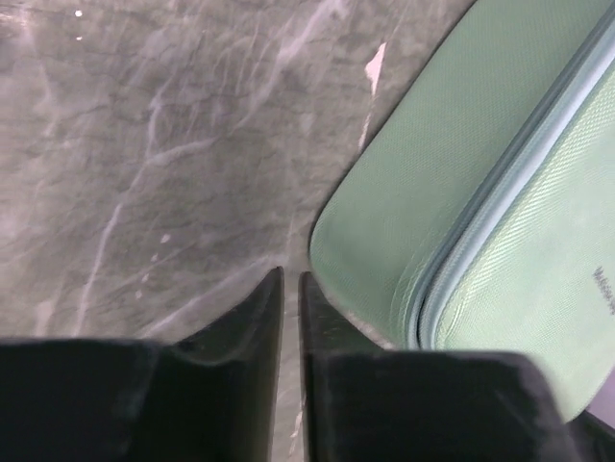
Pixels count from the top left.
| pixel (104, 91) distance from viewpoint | 139 millimeters. |
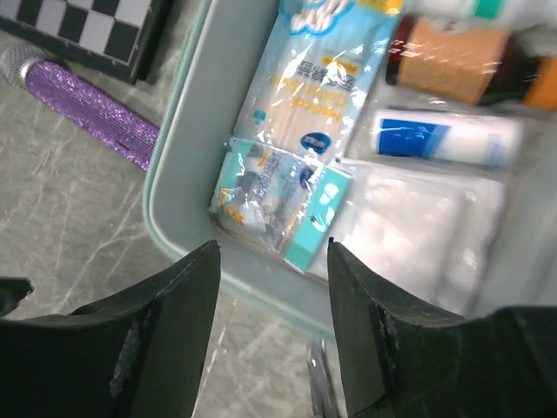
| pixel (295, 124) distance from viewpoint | 260 millimeters. |
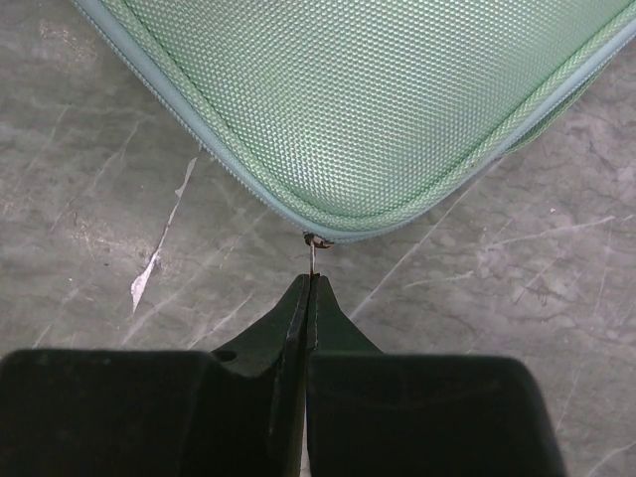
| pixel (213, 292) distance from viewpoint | 217 millimeters. |
